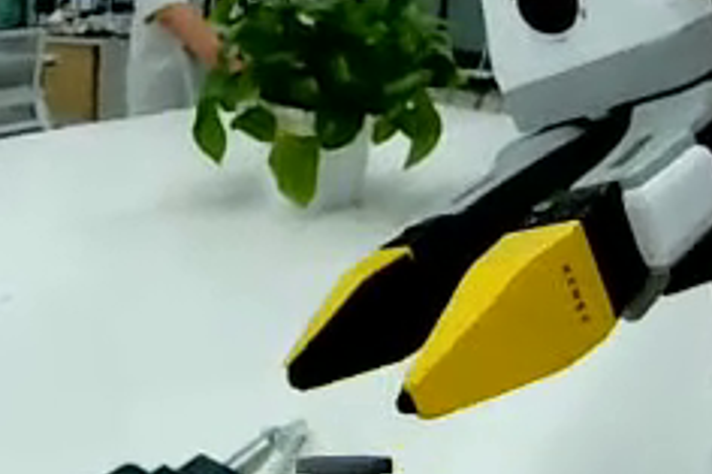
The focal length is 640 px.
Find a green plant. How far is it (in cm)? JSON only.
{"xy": [351, 55], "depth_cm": 71.7}
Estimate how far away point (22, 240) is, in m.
0.630
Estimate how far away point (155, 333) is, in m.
0.476
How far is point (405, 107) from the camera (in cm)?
77.6
